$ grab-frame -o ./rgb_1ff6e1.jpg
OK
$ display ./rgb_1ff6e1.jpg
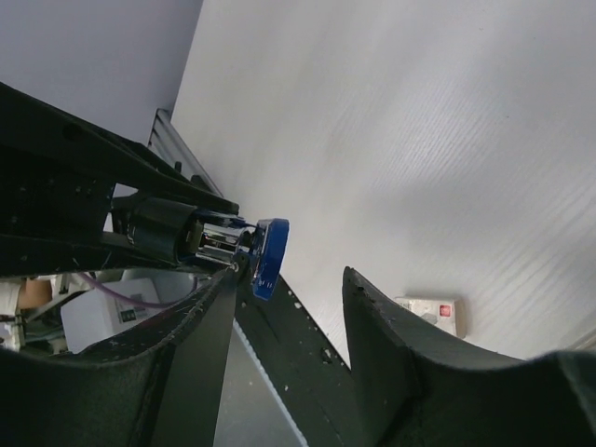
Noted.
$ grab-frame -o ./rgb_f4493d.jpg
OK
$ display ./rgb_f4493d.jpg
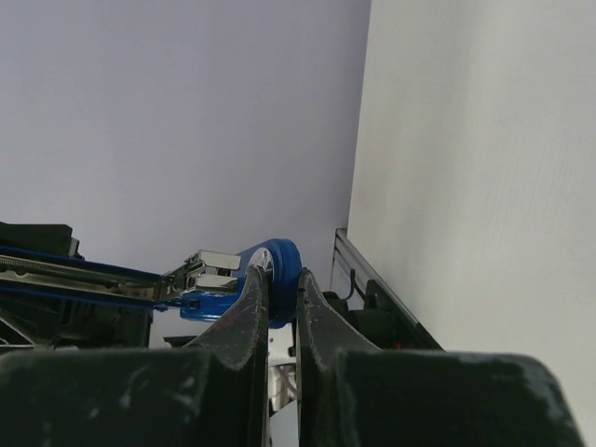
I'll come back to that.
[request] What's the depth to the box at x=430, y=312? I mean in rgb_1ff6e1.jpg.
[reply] 28.9cm.
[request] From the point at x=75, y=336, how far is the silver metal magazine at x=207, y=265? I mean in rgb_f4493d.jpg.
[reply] 22.6cm.
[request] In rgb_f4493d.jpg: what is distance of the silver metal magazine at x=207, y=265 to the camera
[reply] 17.9cm.
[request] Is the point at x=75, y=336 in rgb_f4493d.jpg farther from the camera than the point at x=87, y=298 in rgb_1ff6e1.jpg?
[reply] No.
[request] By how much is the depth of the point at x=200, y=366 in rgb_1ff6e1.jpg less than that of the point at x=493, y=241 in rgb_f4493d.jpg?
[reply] 25.3cm.
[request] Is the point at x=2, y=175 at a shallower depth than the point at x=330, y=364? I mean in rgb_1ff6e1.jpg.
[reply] Yes.
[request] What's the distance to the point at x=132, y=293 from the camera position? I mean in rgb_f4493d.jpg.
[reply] 24.3cm.
